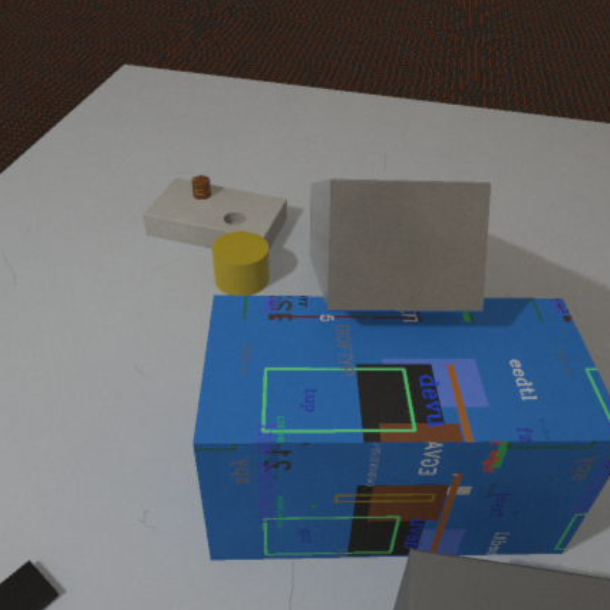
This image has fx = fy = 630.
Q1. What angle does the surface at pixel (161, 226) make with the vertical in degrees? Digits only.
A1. 1

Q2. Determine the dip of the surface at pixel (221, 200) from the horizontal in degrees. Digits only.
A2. 0

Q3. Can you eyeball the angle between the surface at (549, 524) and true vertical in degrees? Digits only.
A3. 0

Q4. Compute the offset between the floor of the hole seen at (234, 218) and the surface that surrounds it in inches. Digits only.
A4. 0.3

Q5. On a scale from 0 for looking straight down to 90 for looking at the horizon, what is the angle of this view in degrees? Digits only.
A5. 48

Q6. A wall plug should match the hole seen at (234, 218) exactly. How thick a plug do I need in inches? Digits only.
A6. 0.5

